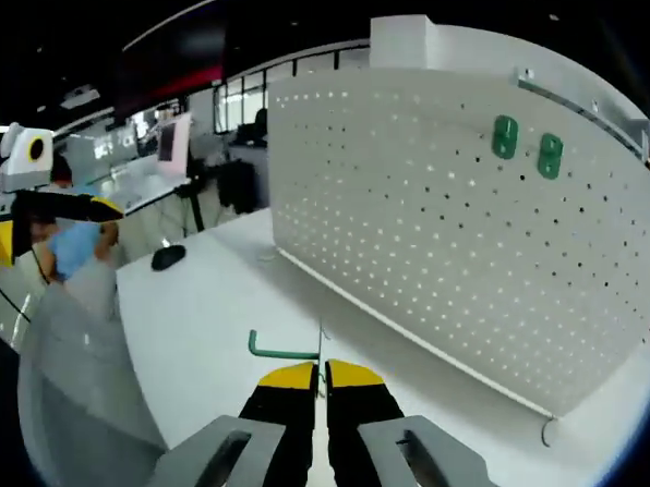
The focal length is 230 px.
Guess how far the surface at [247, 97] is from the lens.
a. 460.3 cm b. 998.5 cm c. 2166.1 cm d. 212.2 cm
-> a
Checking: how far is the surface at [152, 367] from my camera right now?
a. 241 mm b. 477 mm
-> a
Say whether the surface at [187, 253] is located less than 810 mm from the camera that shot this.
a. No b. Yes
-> b
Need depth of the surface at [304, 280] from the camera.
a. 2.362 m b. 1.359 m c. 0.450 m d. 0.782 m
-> c
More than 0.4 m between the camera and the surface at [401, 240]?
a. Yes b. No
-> b
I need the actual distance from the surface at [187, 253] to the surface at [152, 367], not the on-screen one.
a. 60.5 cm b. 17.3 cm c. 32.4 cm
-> c
